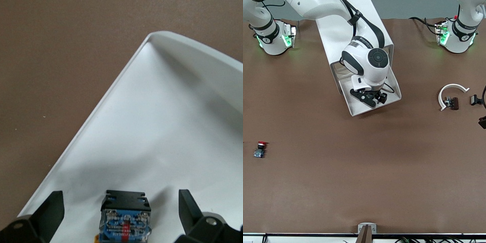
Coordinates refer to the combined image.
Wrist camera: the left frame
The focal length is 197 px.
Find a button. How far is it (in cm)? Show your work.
Position in the image: (125, 215)
Opposite edges: (100, 216), (150, 216)
Apparent span = 150 - 100 = 50 px
True span ≈ 3.6 cm
Depth = focal length * true span / apparent span = 197 * 3.6 / 50 = 14.2 cm
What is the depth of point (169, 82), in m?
0.164
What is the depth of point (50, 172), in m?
0.235
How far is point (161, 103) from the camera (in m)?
0.164
